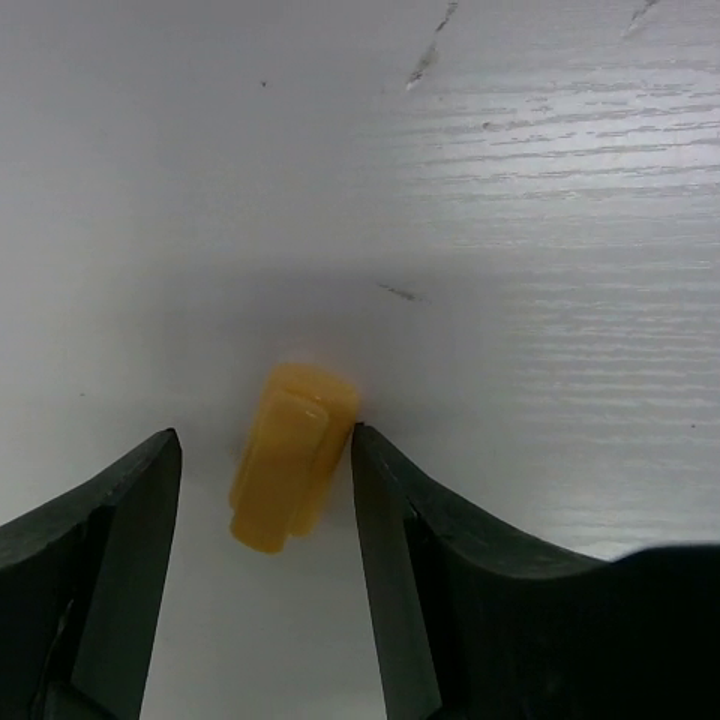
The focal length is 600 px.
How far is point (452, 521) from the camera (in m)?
0.085
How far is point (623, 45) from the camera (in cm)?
12.1
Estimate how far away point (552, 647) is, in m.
0.044
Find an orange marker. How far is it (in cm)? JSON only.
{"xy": [302, 428], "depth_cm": 14.2}
